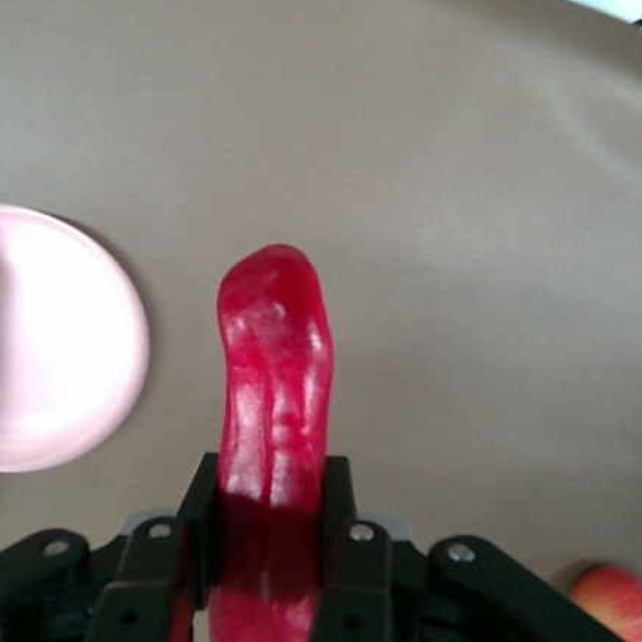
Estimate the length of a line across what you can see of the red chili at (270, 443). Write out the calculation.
Real span ≈ 2.4 cm
Edges: (221, 442), (325, 445)
Span in pixels = √((325 − 221)² + (445 − 442)²) = 104 px
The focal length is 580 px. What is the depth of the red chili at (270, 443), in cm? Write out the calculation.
Depth = focal length × real span / span in pixels = 580 × 2.4 / 104 = 13.4 cm
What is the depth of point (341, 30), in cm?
44.9
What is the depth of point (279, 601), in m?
0.129
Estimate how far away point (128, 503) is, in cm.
47.3
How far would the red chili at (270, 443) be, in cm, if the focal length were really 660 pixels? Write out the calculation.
Depth = focal length × real span / span in pixels = 660 × 2.4 / 104 = 15.2 cm
